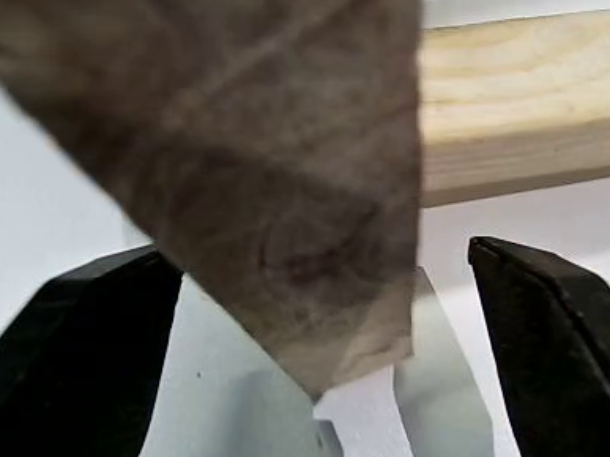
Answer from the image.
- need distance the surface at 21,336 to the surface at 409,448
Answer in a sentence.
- The surface at 21,336 and the surface at 409,448 sit about 0.079 m from each other.
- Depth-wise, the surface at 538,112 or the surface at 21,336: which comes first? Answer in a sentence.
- Between the surface at 538,112 and the surface at 21,336, the lens is nearest to the surface at 21,336.
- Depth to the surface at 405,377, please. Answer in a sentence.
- The surface at 405,377 has a depth from the camera of 0.109 m.
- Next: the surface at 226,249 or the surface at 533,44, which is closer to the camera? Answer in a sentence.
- Between the surface at 226,249 and the surface at 533,44, the lens is nearest to the surface at 226,249.
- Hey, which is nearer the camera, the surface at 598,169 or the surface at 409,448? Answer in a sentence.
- The nearer to the camera, of the surface at 598,169 and the surface at 409,448, is the surface at 409,448.
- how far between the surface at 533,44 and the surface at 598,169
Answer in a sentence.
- Measured in 3D, the distance from the surface at 533,44 to the surface at 598,169 is 0.038 m.
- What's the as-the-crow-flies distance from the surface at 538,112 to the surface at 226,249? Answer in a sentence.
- The segment joining the surface at 538,112 and the surface at 226,249 has a length of 0.089 m.
